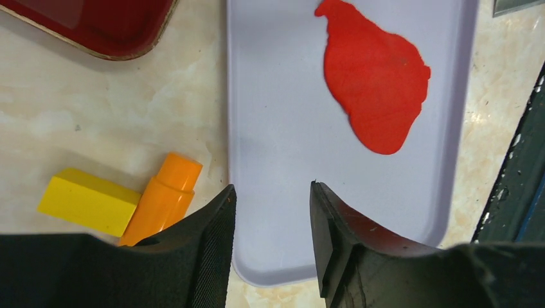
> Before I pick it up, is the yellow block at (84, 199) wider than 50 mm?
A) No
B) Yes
A
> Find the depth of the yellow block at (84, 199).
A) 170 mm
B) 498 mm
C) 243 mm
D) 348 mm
A
